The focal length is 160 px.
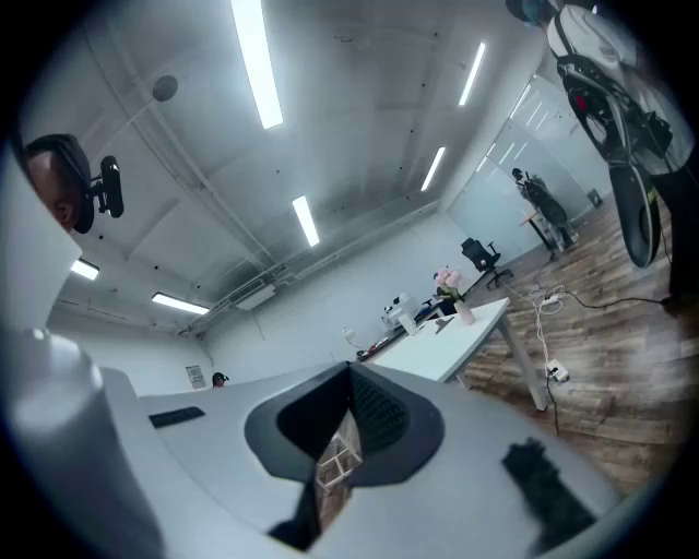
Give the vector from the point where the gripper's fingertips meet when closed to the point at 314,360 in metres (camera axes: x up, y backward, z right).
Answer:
(-1.861, -3.474, -0.842)

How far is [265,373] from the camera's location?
3.430 meters

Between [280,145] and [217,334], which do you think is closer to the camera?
[280,145]

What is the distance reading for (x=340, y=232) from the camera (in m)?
4.482

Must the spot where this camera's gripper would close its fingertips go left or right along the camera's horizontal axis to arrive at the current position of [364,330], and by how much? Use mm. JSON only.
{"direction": "right", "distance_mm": 338}

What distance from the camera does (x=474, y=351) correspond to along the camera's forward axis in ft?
1.716

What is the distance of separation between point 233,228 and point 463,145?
564.8cm

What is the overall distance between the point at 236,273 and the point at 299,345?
222.1 centimetres

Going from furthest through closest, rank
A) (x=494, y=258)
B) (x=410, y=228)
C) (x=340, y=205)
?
(x=410, y=228) > (x=340, y=205) > (x=494, y=258)

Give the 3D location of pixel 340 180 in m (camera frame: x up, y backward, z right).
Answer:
(2.127, -3.233, -0.217)

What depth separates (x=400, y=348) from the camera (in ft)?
3.853

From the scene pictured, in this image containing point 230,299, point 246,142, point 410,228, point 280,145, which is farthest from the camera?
point 410,228

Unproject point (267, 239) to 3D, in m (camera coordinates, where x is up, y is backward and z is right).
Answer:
(0.864, -3.309, -1.810)

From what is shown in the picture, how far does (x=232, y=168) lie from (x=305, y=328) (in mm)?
3475

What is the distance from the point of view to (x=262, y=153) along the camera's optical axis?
1.866m

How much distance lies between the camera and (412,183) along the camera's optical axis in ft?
14.680

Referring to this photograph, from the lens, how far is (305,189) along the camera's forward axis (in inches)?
114.74

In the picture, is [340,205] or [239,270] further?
[340,205]

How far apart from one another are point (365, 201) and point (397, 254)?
68.50 inches

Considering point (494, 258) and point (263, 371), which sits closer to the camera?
point (494, 258)

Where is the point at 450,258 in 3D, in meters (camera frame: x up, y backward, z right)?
(0.619, -4.377, 2.940)

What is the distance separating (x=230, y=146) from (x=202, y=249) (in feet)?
5.692

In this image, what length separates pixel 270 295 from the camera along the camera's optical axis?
3.829 m

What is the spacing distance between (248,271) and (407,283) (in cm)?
394.5

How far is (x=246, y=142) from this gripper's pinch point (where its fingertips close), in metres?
2.756

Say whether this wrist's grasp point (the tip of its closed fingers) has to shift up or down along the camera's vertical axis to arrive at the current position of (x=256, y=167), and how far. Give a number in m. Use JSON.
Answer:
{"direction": "up", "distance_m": 1.719}

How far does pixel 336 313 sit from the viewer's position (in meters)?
3.929
